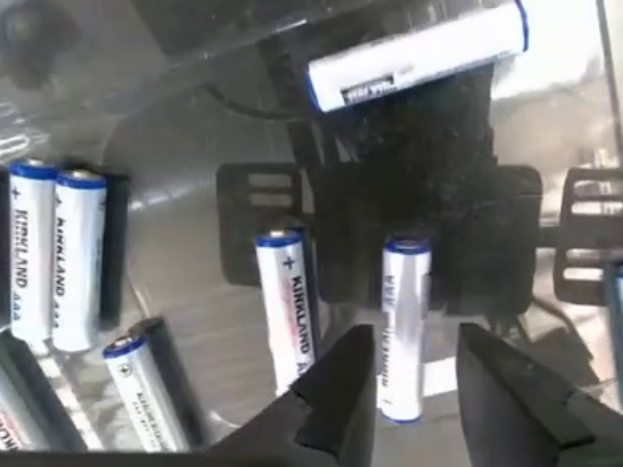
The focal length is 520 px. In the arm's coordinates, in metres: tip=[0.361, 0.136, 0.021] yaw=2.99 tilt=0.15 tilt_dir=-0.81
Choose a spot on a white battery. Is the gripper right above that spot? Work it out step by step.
White battery: pixel (440, 47)
Going straight down, the gripper lands at: (414, 328)
Gap right in the image ≈ 0.003 m
Gap up in the image ≈ 0.059 m
Image right, in the arm's axes = (cos(yaw), sin(yaw)) = (cos(2.99), sin(2.99)) = (-0.989, 0.151)
Image up, in the arm's axes = (-sin(yaw), cos(yaw)) = (-0.151, -0.989)
Move = gap right · image right + gap up · image up = 0.003 · (-0.989, 0.151) + 0.059 · (-0.151, -0.989) = (-0.012, -0.058) m
Goal = tip + move = (0.361, 0.136) + (-0.012, -0.058) = (0.349, 0.078) m
Distance to move = √((-0.012)² + (-0.058)²) = 0.059 m
Lined up (within 0.02 m)? 0.059 ≥ 0.02, so no
